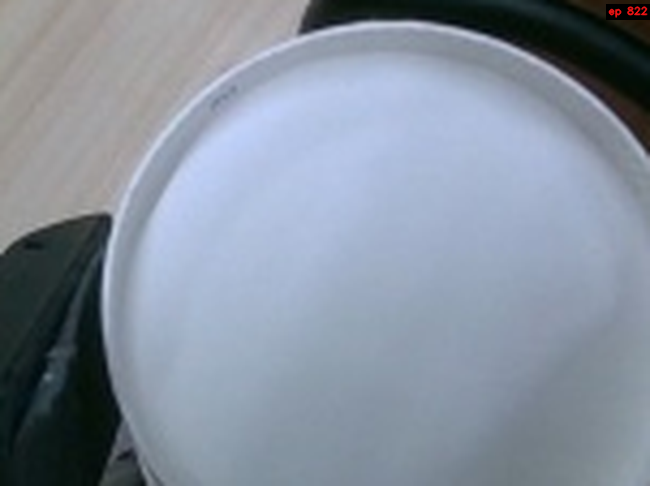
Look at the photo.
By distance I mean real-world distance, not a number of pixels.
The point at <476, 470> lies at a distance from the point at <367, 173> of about 3 cm.
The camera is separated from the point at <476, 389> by 8 cm.
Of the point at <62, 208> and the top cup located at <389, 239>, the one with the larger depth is the point at <62, 208>.
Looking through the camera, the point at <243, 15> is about 25 cm away.
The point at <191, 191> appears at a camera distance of 8 cm.
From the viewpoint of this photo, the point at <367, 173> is 8 cm away.
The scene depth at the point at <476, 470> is 8 cm.
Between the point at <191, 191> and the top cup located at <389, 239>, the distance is 2 cm.
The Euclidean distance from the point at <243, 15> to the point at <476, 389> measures 18 cm.
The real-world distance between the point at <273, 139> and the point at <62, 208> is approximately 16 cm.
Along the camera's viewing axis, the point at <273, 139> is 8 cm out.
